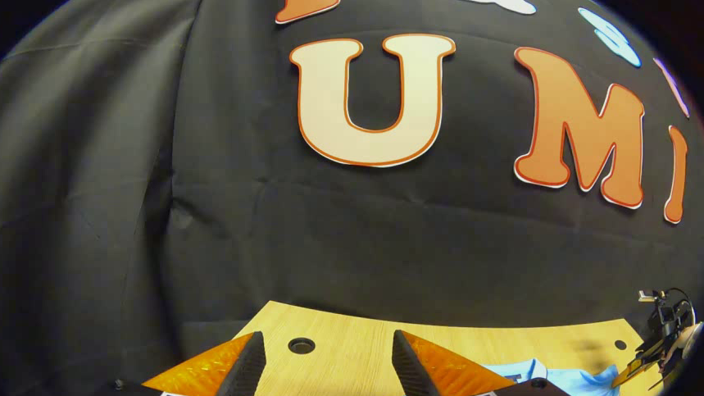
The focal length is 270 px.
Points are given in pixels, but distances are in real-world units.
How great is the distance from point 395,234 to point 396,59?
403 millimetres

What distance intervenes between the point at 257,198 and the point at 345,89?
0.34 meters

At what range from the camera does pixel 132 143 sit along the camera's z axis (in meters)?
0.41

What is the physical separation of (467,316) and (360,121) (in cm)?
52.5

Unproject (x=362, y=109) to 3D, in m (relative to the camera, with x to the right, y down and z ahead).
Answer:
(0.024, -0.201, 0.496)

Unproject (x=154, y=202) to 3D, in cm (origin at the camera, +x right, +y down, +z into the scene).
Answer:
(-43.4, -0.5, 46.3)

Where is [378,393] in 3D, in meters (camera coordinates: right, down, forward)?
(0.054, 0.363, 0.318)

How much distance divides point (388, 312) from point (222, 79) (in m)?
0.76

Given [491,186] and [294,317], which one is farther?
[294,317]

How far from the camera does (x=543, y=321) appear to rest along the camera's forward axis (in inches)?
17.62

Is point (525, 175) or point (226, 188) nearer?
point (525, 175)

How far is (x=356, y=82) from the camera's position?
49.3 cm

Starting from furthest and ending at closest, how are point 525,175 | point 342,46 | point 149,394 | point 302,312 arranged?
point 302,312 > point 342,46 > point 525,175 > point 149,394

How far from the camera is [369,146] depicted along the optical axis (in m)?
0.50

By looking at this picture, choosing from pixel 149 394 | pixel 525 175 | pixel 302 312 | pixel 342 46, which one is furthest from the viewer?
pixel 302 312

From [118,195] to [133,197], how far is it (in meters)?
0.04

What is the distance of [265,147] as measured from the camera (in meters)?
0.58

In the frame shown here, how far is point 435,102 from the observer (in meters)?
0.44

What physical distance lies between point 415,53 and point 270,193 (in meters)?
0.47

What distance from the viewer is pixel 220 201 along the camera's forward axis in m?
0.56

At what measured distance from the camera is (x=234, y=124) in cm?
55.9

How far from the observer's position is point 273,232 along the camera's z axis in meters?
0.59
